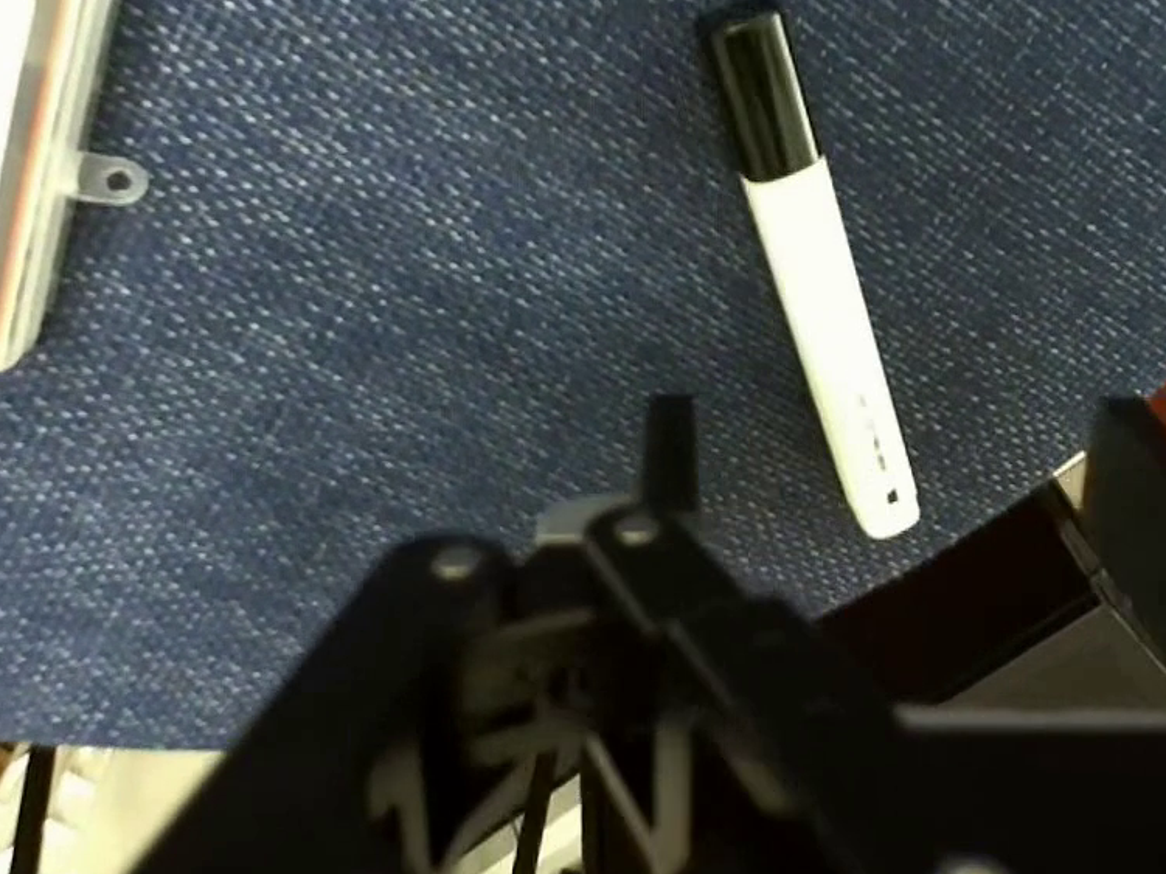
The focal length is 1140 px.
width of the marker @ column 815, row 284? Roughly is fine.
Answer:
2 centimetres
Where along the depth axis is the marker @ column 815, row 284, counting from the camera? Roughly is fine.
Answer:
26 centimetres
